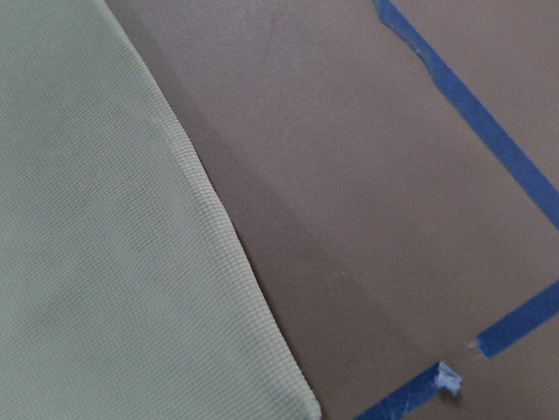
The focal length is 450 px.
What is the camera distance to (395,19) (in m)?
0.210

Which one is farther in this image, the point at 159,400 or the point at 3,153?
the point at 3,153

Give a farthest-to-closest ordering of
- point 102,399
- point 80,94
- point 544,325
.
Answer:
point 80,94 → point 102,399 → point 544,325

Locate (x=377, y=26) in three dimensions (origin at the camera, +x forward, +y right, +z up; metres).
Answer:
(0.211, 0.046, 0.086)

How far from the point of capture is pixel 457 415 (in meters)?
0.179

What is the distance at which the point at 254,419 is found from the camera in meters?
0.181

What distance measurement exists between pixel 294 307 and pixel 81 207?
11.6 cm

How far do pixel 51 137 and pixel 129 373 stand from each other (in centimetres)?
12.5

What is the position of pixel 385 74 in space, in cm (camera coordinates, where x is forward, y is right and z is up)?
(20.7, 4.9, 6.2)

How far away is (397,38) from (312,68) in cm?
4.2

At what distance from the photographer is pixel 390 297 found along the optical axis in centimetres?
19.1

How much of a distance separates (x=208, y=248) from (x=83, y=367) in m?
0.080

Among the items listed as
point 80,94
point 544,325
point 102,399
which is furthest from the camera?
point 80,94

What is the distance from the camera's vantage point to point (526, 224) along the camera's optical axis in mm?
186

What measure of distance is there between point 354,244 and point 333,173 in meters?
0.033

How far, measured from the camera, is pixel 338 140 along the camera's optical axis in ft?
0.676

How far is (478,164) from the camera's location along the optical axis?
0.634ft

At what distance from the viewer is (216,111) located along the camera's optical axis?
21.9 centimetres

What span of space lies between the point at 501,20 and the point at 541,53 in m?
0.023

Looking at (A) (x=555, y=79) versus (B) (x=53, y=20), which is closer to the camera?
(A) (x=555, y=79)

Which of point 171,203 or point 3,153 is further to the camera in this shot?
point 3,153

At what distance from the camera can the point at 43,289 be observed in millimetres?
215

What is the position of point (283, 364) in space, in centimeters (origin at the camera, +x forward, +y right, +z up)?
(18.0, 0.2, -6.2)
